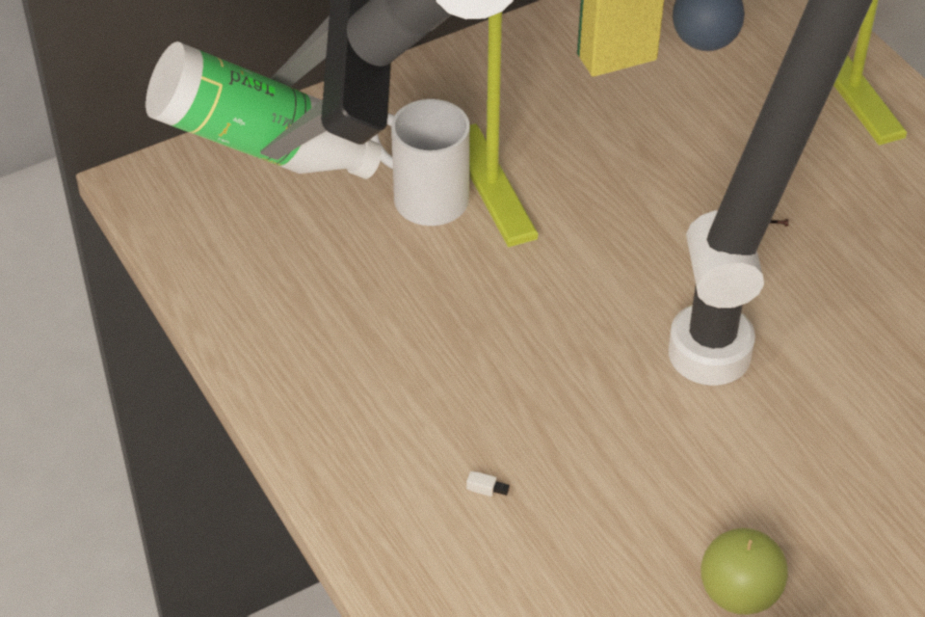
**Question:** How far does the camera sit from the plug at (486, 484) in m?
**Answer:** Somewhere near 1.56 m.

**Question:** If I'm looking through this camera, how far away is the bottle at (246, 112) in m?
**Answer:** Roughly 1.38 m from the viewpoint.

**Question:** In terms of distance from the camera, by what margin does the surface at (471, 129) exceed the surface at (229, 123) in m?
**Answer:** Roughly 0.46 m farther from the camera.

**Question:** please estimate depth for the mug at (429, 174)
(in m)
**Answer:** About 1.72 m from the camera.

**Question:** Depth of the surface at (607, 489) from the viewer in m?
**Answer:** Somewhere near 1.57 m.

**Question:** what is distance of the surface at (538, 215) to the camera
(in m)
**Answer:** About 1.78 m from the camera.

**Question:** Let me know the depth of the surface at (758, 404). (in m)
**Answer:** I'd say 1.63 m.

